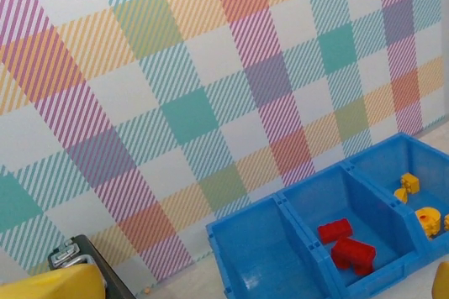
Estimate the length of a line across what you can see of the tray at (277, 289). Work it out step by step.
Actual span ~ 24.8 cm
Edges: (324, 170), (382, 291)
Apparent span = sqrt((382 - 324)**2 + (291 - 170)**2) = 134 px
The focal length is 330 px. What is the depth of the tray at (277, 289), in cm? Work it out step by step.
Distance = focal length * actual span / apparent span = 330 * 24.8 / 134 = 61.1 cm
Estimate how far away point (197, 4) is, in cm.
56.8
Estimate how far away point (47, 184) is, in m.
0.565
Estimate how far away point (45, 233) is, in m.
0.591
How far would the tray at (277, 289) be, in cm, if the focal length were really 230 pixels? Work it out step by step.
Distance = focal length * actual span / apparent span = 230 * 24.8 / 134 = 42.6 cm
